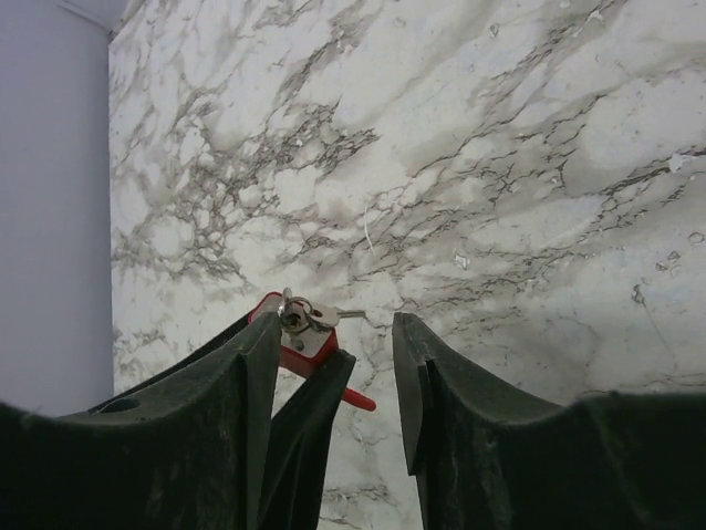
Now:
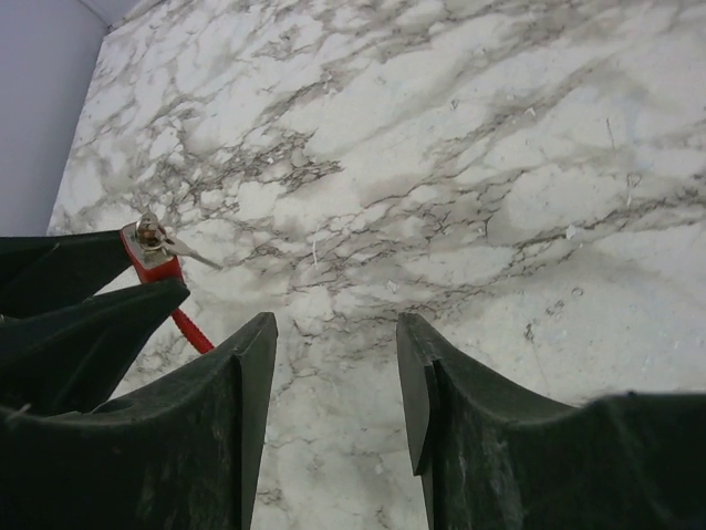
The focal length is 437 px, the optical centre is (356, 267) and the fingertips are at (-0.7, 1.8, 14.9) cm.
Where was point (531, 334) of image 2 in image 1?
[641, 296]
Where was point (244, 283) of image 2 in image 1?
[302, 280]
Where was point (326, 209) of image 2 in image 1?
[371, 186]
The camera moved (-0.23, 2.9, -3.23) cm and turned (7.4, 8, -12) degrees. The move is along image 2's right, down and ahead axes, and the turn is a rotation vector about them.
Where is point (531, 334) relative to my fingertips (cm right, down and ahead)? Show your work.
Match in image 1: (641, 296)
Lens distortion: small
Without the rotation = (641, 296) rotated by (-7.4, -8, 12) degrees = (550, 399)
Parallax in y = 399 − 334 = 65 px
Pixels from centre = 399 − 267 = 132 px
Depth = (focal length × move down − pixels from centre × move ahead) ÷ parallax = (437 × 2.9 − 132 × (-3.23)) ÷ 65 = (1267.3 − (-426.36)) ÷ 65 = 1693.66 ÷ 65 = 26.1 cm
Right of the camera = (x − centre x) × depth ÷ focal length = (531 − 356) × 26.1 ÷ 437 = 10.5 cm
Down from the camera = (y − centre y) × depth ÷ focal length = (334 − 267) × 26.1 ÷ 437 = 4.0 cm
Offset = (right, down, depth) − fingertips = (10.5, 4.0, 26.1) − (-0.7, 1.8, 14.9) = (11.2, 2.2, 11.2) cm
Would the fingertips close on that exact spot? no
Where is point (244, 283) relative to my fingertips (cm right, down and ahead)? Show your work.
Match in image 1: (302, 280)
Lens distortion: small
Without the rotation = (302, 280) rotated by (-7.4, -8, 12) degrees = (230, 319)
Parallax in y = 319 − 283 = 36 px
Pixels from centre = 319 − 267 = 52 px
Depth = (focal length × move down − pixels from centre × move ahead) ÷ parallax = (437 × 2.9 − 52 × (-3.23)) ÷ 36 = (1267.3 − (-167.96)) ÷ 36 = 1435.26 ÷ 36 = 39.9 cm
Right of the camera = (x − centre x) × depth ÷ focal length = (244 − 356) × 39.9 ÷ 437 = -10.2 cm
Down from the camera = (y − centre y) × depth ÷ focal length = (283 − 267) × 39.9 ÷ 437 = 1.5 cm
Offset = (right, down, depth) − fingertips = (-10.2, 1.5, 39.9) − (-0.7, 1.8, 14.9) = (-9.5, -0.3, 25.0) cm
Would the fingertips close on that exact spot? no
